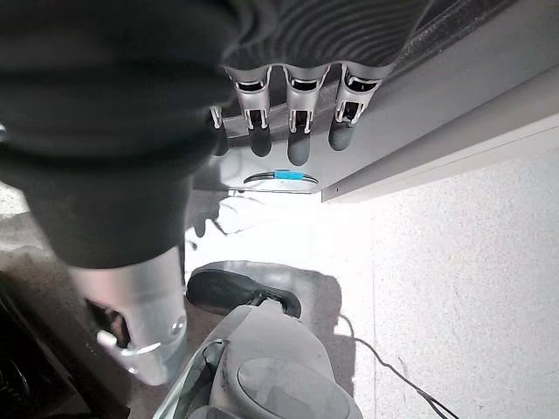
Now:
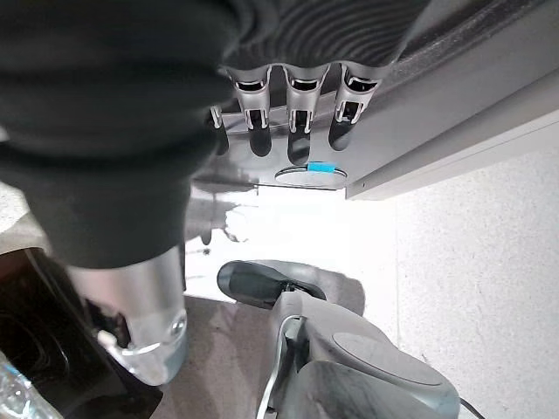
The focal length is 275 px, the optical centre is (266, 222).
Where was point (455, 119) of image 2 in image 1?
[419, 134]
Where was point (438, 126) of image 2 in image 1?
[402, 140]
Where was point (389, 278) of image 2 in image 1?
[366, 281]
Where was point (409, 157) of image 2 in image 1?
[378, 167]
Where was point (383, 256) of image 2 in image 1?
[360, 259]
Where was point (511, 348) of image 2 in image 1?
[486, 348]
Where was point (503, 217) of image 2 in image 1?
[480, 217]
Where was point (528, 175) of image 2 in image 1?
[506, 173]
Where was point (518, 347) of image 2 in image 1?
[493, 347]
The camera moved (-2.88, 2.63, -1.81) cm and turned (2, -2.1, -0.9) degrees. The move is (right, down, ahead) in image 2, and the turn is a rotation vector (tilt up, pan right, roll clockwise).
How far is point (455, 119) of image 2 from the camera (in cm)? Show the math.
Same point in image 1: (419, 134)
Lens distortion: small
Without the rotation = (419, 134) rotated by (-2, 2.1, 0.9) degrees = (432, 145)
Shift in y = 145 - 119 = 26 px
Pixels from centre = 145 - 222 = -77 px
Depth = (focal length × move down - pixels from centre × move ahead) / shift = (275 × 2.63 - (-77) × (-1.81)) / 26 = (723.25 - 139.37) / 26 = 583.88 / 26 = 22.5 cm
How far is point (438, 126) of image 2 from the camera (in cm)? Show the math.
Same point in image 1: (402, 140)
Lens distortion: small
Without the rotation = (402, 140) rotated by (-2, 2.1, 0.9) degrees = (415, 151)
Shift in y = 151 - 126 = 25 px
Pixels from centre = 151 - 222 = -71 px
Depth = (focal length × move down - pixels from centre × move ahead) / shift = (275 × 2.63 - (-71) × (-1.81)) / 25 = (723.25 - 128.51) / 25 = 594.74 / 25 = 23.8 cm
